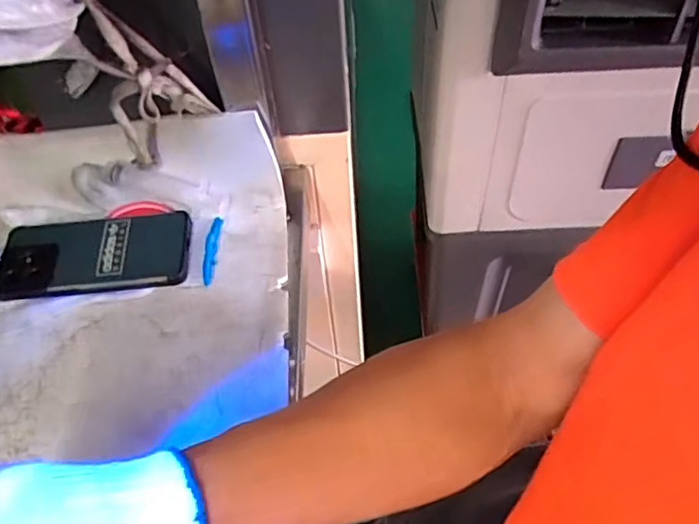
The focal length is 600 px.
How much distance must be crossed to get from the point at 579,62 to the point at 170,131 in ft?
1.407

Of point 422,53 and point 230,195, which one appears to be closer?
point 230,195

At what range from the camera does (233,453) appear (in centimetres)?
31.6

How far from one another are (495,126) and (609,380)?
49.4cm

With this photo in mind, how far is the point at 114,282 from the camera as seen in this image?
1.695ft

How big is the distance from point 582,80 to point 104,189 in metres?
0.517

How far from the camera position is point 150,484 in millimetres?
283

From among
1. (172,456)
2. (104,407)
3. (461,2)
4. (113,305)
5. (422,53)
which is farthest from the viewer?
(422,53)

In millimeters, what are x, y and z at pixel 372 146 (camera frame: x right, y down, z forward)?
(62, -309, 1604)

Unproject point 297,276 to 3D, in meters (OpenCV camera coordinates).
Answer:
(-0.047, 0.013, 0.543)

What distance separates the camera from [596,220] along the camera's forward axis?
2.758ft

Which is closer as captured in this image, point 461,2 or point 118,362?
point 118,362

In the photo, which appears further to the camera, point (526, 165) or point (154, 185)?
point (526, 165)

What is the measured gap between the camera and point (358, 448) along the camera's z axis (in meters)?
0.343

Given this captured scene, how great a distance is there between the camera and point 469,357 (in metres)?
0.376

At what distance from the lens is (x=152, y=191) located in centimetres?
57.2

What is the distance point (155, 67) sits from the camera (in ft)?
1.535

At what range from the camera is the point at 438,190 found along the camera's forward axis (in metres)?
0.815

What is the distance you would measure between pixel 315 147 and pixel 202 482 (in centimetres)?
39.9

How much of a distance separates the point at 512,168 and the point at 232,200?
0.391 meters

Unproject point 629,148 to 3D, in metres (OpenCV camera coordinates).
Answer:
(0.350, -0.142, 0.749)

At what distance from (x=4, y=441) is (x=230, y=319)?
0.187 metres

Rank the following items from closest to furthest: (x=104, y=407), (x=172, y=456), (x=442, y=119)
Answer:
1. (x=172, y=456)
2. (x=104, y=407)
3. (x=442, y=119)
